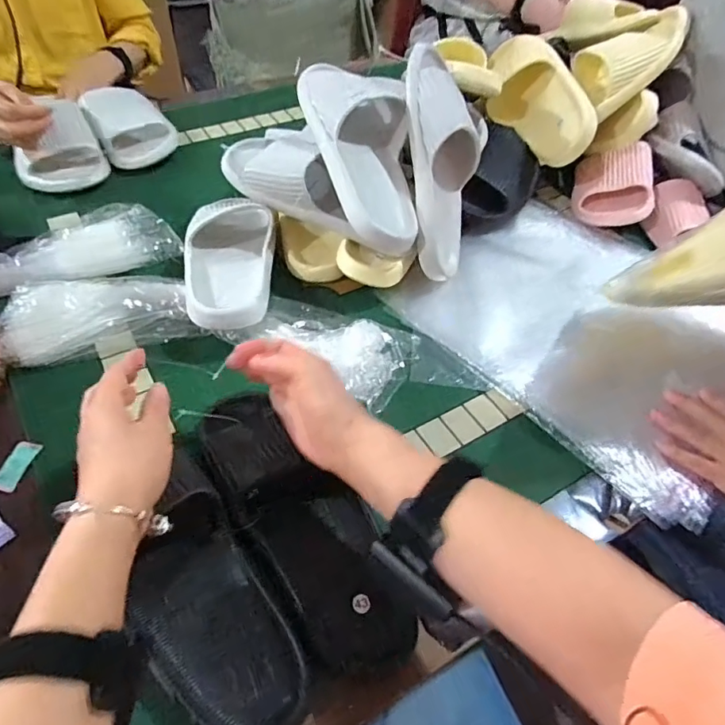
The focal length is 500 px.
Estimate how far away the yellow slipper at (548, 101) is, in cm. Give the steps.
Edge pixels: (492, 53), (587, 148)
Real span across the line of sight ~ 18.7 cm
Span in the image = sqrt((587 - 492)**2 + (148 - 53)**2) = 134 px
Depth = focal length * real span / span in the image = 500 * 18.7 / 134 = 69.8 cm
